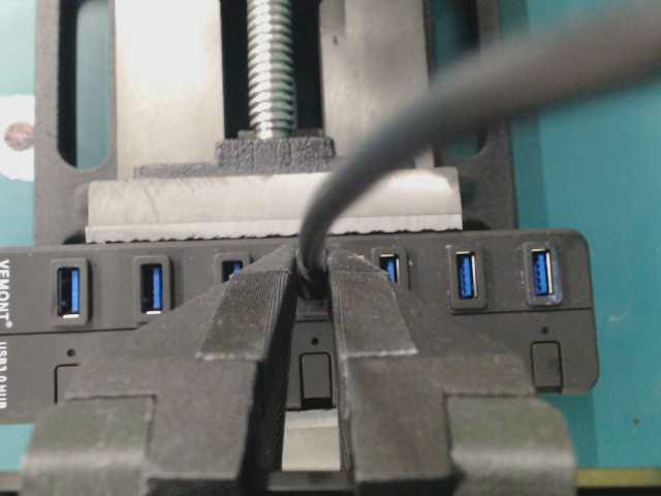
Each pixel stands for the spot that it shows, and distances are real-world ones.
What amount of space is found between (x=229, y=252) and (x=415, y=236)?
50mm

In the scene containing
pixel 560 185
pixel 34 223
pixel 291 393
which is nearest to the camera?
pixel 291 393

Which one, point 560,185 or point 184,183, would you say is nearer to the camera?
point 184,183

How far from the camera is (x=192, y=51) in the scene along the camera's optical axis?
0.212 m

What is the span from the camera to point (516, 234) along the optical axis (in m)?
0.184

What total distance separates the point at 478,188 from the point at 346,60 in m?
0.063

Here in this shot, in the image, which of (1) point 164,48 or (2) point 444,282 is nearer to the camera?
(2) point 444,282

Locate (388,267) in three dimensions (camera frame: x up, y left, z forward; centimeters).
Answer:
(-0.3, -1.7, 18.2)

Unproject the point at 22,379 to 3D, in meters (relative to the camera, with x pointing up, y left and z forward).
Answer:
(-0.031, 0.078, 0.171)

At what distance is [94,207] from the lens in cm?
17.9

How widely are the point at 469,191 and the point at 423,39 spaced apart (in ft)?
0.173

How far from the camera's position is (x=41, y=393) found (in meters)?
0.171

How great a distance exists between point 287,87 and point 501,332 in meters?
0.093

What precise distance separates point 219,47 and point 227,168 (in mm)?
50

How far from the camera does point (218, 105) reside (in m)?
0.210

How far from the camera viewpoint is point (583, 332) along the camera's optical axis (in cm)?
18.1

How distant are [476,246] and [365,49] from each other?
0.252 feet

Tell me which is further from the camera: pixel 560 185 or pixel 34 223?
pixel 560 185

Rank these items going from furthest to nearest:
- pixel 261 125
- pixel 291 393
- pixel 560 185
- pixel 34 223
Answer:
pixel 560 185 > pixel 34 223 > pixel 261 125 > pixel 291 393

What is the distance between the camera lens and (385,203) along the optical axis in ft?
0.600

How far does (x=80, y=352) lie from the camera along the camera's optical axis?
0.173 meters

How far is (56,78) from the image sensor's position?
23.0cm

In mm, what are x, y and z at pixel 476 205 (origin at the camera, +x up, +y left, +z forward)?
(18, -52, 230)
